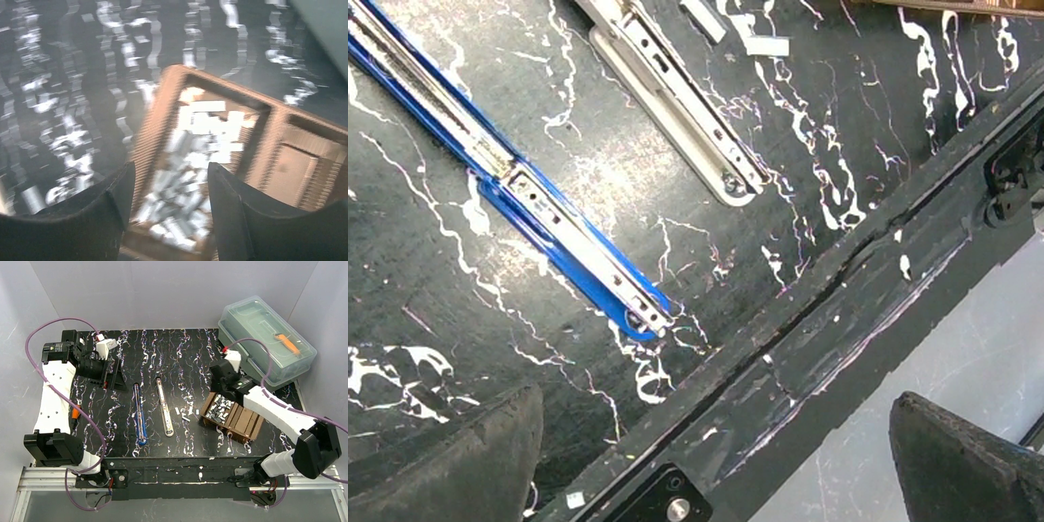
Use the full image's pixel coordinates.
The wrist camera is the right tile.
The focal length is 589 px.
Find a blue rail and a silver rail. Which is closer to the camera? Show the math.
Blue rail: at (497, 177), depth ≈ 32.0 cm
Silver rail: at (674, 95), depth ≈ 36.0 cm
Comparison: 32.0 < 36.0
Closer to the camera: blue rail
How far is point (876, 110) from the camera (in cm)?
48.0
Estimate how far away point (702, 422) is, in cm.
47.4
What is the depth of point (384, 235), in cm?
31.9
